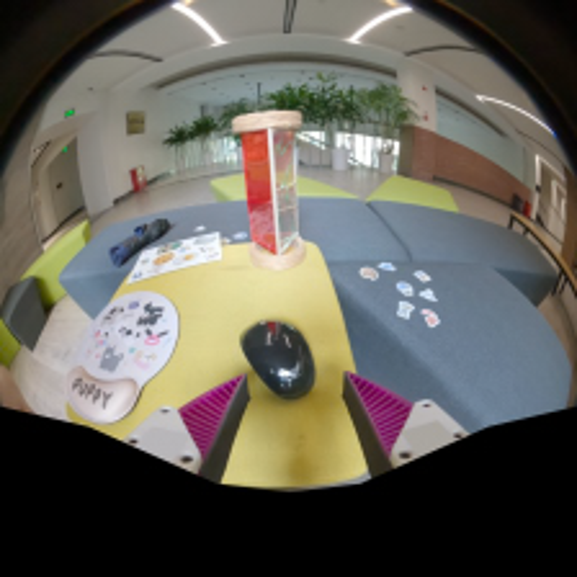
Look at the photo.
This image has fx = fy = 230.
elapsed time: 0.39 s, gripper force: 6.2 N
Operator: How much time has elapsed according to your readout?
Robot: 0.39 s
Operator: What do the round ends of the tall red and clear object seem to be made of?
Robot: Light-coloured wood
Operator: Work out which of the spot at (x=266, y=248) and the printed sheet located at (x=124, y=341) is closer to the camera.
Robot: The printed sheet located at (x=124, y=341) is nearer.
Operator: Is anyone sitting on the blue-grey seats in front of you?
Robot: No, the seats have no people on them.
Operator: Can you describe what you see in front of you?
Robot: A black computer mouse, a mouse pad with a wrist rest and a tall red and clear object with round ends sit on a yellow surface, with stickers on blue-grey seating and green plants in a bright indoor space behind.
